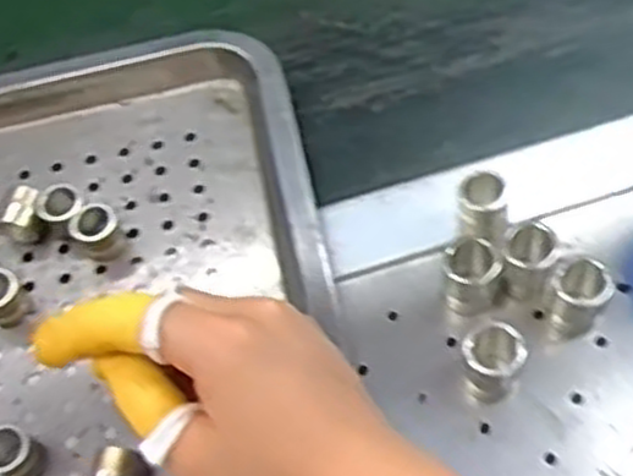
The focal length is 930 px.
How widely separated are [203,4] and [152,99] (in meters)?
0.082

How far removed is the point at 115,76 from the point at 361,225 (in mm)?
152

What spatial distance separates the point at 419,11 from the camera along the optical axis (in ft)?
1.631

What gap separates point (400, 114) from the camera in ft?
1.531

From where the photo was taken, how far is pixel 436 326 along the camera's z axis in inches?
15.73

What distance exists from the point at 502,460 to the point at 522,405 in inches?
0.99

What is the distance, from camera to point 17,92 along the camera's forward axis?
48.0 cm

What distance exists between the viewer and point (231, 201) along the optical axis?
435mm

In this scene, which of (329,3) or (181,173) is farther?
(329,3)

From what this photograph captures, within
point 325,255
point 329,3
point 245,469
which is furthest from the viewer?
point 329,3

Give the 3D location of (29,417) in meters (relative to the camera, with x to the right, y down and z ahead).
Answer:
(-0.121, 0.076, 0.396)

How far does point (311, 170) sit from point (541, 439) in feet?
0.525

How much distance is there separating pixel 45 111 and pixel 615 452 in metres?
0.316

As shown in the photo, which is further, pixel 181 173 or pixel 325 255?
pixel 181 173

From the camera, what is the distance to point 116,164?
45.8cm

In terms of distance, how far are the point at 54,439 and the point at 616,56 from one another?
32.4cm

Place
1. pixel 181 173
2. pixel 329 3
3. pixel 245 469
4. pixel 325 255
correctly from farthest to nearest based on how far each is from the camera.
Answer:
pixel 329 3 → pixel 181 173 → pixel 325 255 → pixel 245 469

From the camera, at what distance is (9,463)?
0.368 metres

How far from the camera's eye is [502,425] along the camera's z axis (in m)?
0.372

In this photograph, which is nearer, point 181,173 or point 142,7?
point 181,173

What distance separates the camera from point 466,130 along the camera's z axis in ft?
1.481

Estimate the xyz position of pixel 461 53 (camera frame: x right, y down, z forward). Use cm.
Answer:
(7.5, -9.6, 48.0)

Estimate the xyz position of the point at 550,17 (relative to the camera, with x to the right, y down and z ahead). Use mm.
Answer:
(123, -116, 484)
